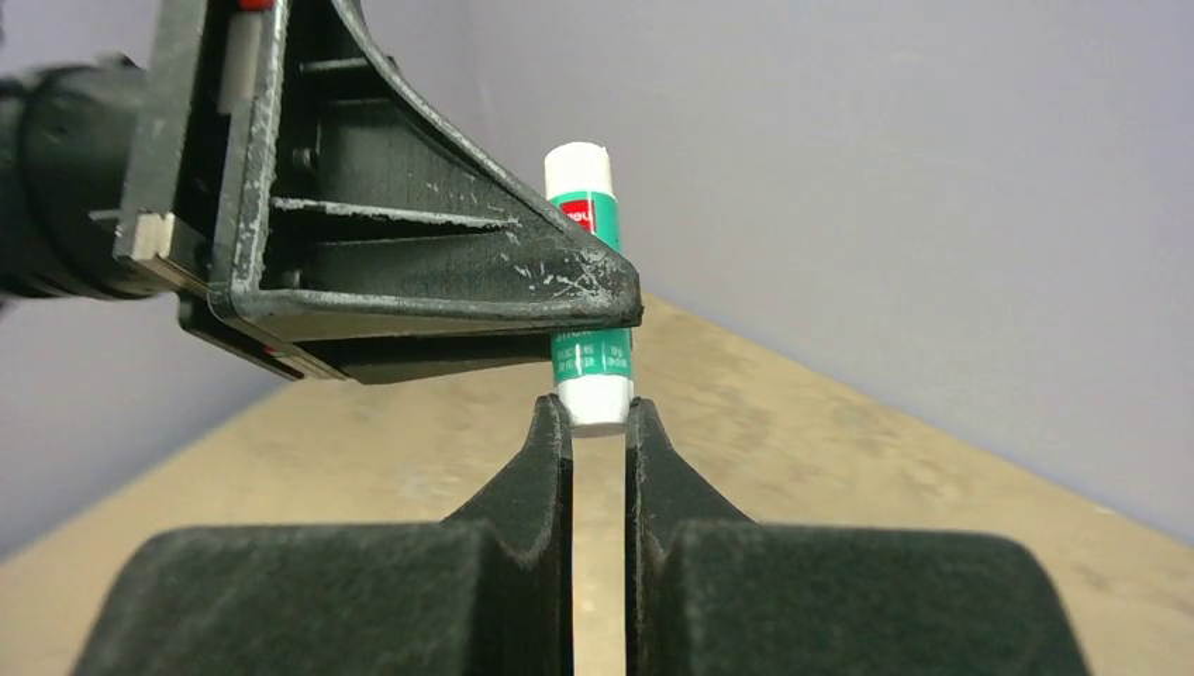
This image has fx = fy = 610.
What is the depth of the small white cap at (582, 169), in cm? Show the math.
True size ~ 1.7 cm
Edges: (545, 172), (610, 167)
Size in pixels = sqrt((610 - 545)**2 + (172 - 167)**2) = 65 px
Depth = focal length * true size / size in pixels = 610 * 1.7 / 65 = 16.0 cm
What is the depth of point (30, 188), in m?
0.14
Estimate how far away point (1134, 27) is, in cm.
33.6
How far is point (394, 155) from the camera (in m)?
0.15
